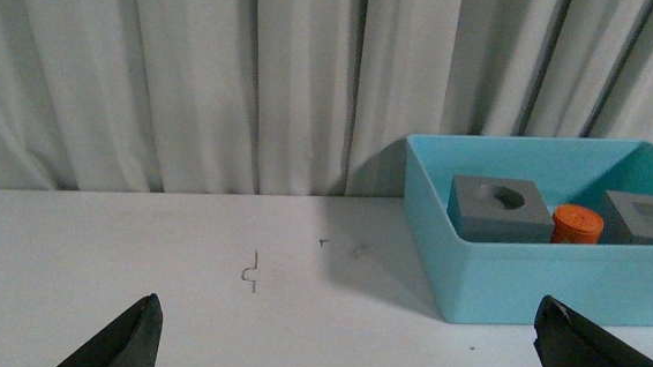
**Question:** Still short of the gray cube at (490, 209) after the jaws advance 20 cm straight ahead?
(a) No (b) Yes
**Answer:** (b) Yes

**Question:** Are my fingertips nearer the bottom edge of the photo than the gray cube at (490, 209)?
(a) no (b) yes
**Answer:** (b) yes

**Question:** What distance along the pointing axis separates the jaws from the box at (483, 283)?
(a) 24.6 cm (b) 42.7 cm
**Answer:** (a) 24.6 cm

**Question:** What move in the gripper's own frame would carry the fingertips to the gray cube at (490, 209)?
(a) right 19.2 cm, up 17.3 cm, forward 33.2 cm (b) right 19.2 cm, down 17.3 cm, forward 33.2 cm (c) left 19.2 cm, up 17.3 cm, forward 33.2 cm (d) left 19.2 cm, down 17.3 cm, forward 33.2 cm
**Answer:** (b) right 19.2 cm, down 17.3 cm, forward 33.2 cm

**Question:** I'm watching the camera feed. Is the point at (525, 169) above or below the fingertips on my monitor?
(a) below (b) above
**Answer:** (b) above

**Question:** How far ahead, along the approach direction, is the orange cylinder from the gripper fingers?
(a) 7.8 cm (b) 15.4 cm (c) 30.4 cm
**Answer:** (c) 30.4 cm

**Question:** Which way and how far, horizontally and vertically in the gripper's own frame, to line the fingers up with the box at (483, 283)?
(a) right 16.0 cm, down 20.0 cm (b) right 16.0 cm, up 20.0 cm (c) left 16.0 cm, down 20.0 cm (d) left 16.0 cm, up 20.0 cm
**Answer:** (a) right 16.0 cm, down 20.0 cm

